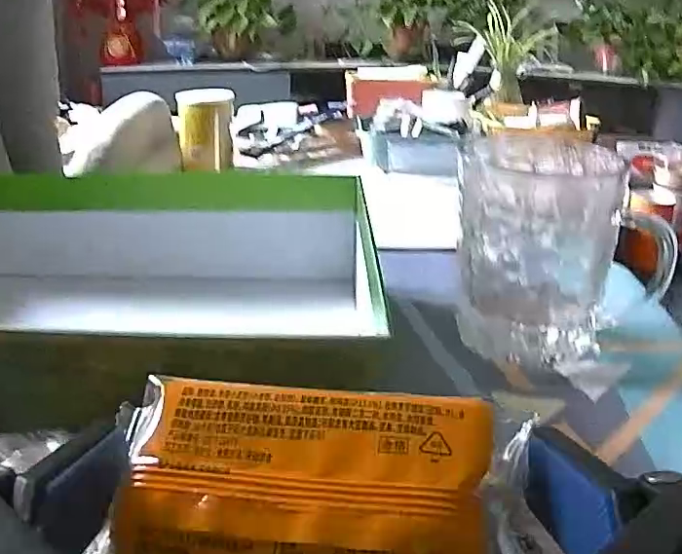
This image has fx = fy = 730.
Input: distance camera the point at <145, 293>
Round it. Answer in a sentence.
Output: It's about 42 centimeters away.
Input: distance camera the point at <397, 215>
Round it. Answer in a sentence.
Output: It's about 88 centimeters away.
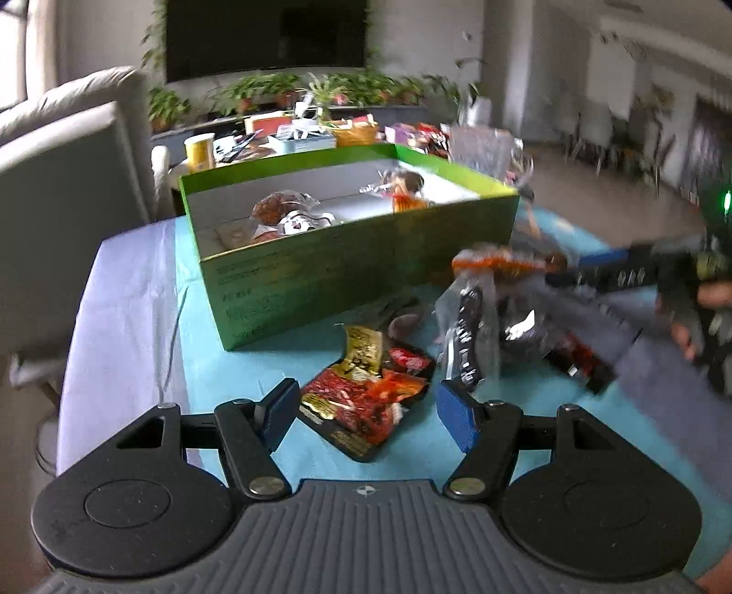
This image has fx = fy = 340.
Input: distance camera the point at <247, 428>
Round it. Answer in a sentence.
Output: It's about 8 centimeters away.
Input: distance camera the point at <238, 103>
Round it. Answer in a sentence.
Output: It's about 199 centimeters away.
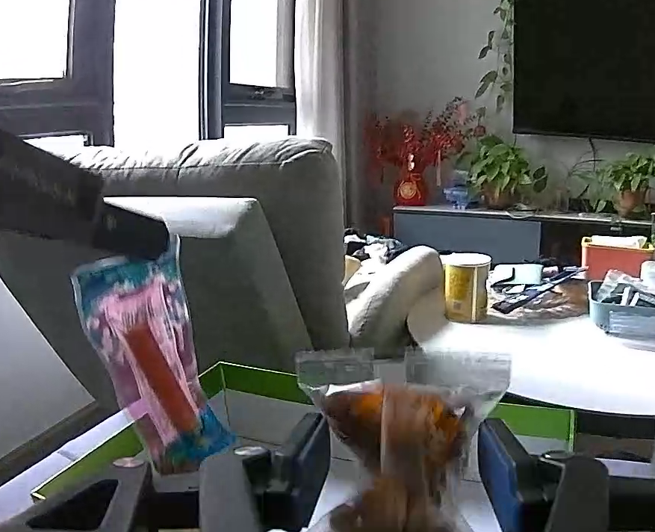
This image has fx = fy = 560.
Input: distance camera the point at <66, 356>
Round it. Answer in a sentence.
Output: It's about 96 centimeters away.
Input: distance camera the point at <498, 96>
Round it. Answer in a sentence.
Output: It's about 245 centimeters away.
